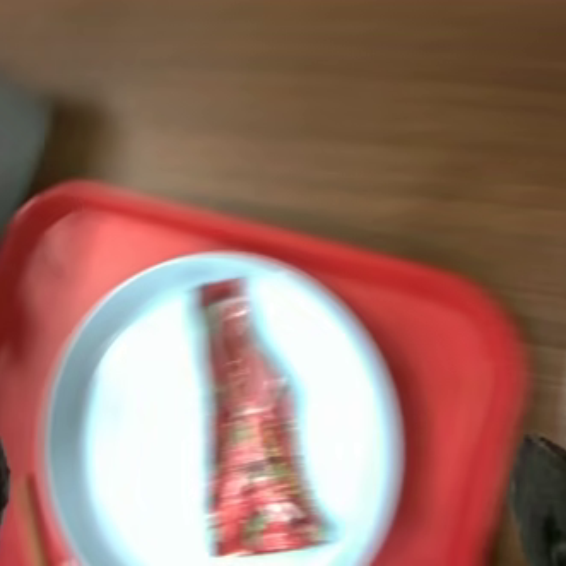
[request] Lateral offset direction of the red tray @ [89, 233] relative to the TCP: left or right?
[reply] left
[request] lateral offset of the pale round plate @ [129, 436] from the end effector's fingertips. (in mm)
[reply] left by 70 mm
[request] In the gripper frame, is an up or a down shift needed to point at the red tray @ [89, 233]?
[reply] down
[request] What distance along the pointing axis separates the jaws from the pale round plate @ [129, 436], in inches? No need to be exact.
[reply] about 6 in
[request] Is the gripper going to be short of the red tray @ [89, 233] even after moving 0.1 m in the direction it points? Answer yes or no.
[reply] yes
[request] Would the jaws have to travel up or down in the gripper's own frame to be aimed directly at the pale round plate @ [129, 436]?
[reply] down
